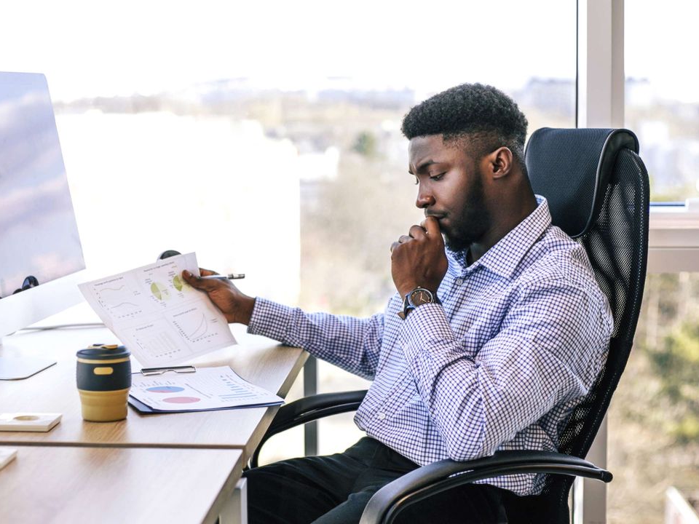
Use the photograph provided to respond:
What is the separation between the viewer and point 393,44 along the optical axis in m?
2.43

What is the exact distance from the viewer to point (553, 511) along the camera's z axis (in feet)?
5.04

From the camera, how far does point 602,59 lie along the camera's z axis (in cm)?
231

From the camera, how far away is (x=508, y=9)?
2.41 meters

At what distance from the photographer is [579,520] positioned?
95.5 inches

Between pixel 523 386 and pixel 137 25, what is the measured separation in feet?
5.36

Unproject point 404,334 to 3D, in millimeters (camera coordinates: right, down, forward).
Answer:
(96, 126, 1548)

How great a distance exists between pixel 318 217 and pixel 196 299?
2.39 feet

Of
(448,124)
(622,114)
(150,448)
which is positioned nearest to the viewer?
(150,448)

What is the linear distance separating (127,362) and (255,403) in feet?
0.72

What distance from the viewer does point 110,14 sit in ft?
8.10

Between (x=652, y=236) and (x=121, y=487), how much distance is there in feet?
5.56

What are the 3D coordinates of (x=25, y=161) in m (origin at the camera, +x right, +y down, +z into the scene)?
(-0.65, -0.20, 1.75)

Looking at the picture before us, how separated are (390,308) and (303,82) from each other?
835 mm

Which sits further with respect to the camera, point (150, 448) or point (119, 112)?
point (119, 112)

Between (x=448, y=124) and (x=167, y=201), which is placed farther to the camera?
(x=167, y=201)

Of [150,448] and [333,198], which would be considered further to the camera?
[333,198]

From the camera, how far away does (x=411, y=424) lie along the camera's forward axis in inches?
63.9

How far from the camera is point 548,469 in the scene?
1359 mm

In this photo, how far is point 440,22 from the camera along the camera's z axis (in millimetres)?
2419

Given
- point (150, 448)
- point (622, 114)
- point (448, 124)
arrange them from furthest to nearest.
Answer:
point (622, 114) > point (448, 124) > point (150, 448)

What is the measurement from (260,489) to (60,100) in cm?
140

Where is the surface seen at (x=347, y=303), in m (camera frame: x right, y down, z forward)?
(-0.01, 0.12, 2.53)
